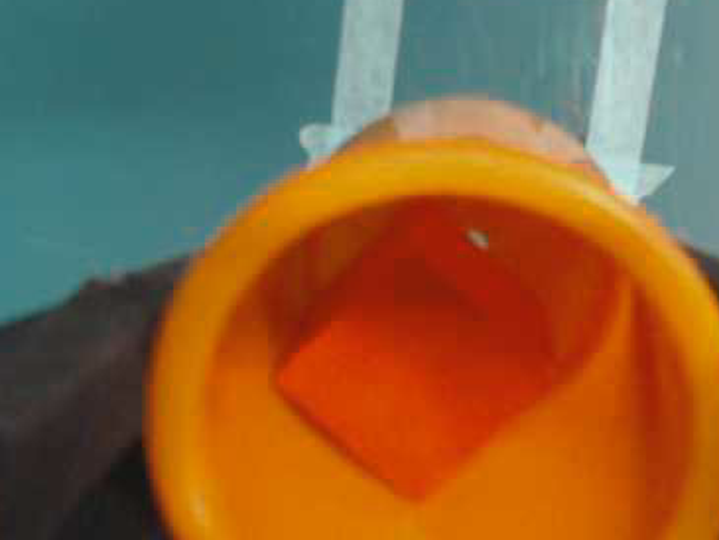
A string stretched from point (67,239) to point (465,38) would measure 8.7 cm.
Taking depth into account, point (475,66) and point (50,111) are 8.1 cm apart.
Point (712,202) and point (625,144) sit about 2.0 cm from each other.
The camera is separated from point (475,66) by 23.1 cm.
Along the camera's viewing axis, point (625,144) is 23.4 cm out.
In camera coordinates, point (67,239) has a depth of 24.8 cm.
